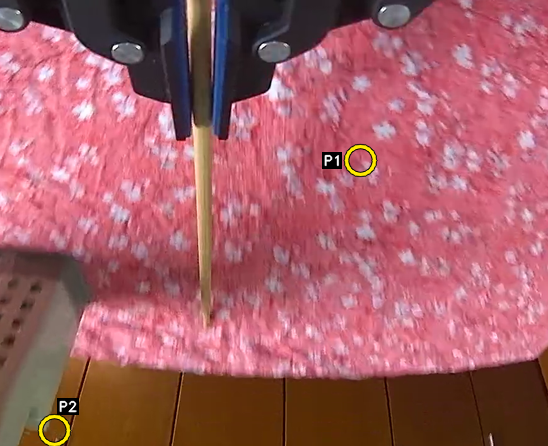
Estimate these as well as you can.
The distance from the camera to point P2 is 1087 millimeters.
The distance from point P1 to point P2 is 1439 millimeters.
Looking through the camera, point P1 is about 192 millimeters away.
